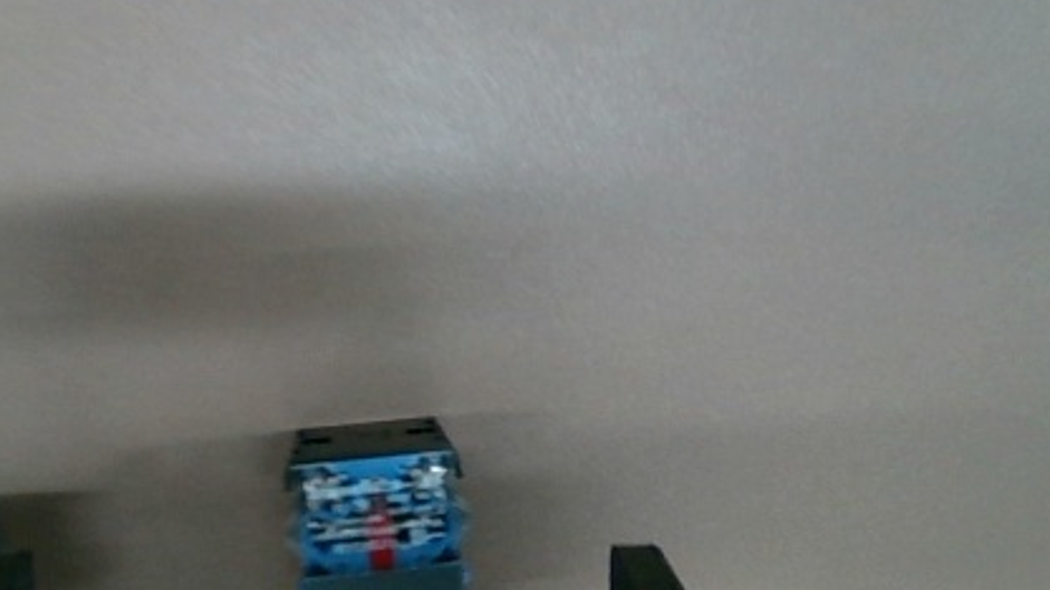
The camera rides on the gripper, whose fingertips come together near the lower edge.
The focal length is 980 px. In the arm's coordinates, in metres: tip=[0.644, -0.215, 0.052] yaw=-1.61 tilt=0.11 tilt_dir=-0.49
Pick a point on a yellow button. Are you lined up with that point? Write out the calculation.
Yellow button: at (384, 573)
Where the gripper would land: (324, 509)
Gap right in the picture ≈ 0.012 m
Gap up in the picture ≈ -0.013 m
Picture right, in the arm's axes = (cos(yaw), sin(yaw)) = (cos(-1.61), sin(-1.61)) = (-0.039, -0.999)
Picture up, in the arm's axes = (-sin(yaw), cos(yaw)) = (0.999, -0.039)
Move = gap right × picture right + gap up × picture up = 0.012 × (-0.039, -0.999) + (-0.013) × (0.999, -0.039) = (-0.013, -0.011) m
Target = tip + move = (0.644, -0.215) + (-0.013, -0.011) = (0.631, -0.226) m
Distance to move = √((-0.013)² + (-0.011)²) = 0.017 m
Lined up (within 0.02 m)? 0.017 < 0.02, so yes
